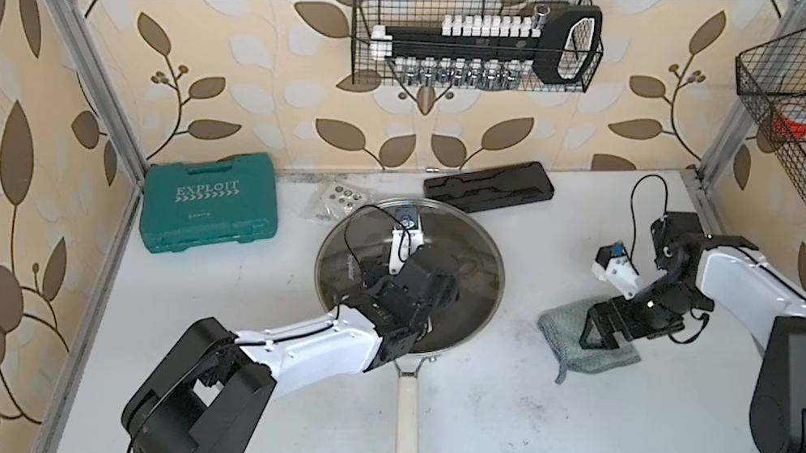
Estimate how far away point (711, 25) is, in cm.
100.6
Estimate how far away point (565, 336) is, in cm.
96.5
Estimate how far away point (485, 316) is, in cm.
92.0
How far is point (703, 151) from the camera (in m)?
1.22
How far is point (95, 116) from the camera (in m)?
1.11
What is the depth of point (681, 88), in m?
1.11
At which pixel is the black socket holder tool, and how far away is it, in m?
(556, 44), 0.851 m
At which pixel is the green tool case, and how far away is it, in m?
(233, 196), 1.125 m
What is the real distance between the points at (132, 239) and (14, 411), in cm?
35.8
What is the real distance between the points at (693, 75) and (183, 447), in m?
1.05
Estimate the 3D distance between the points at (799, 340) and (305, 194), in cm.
87.7
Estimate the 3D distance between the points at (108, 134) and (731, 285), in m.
1.07
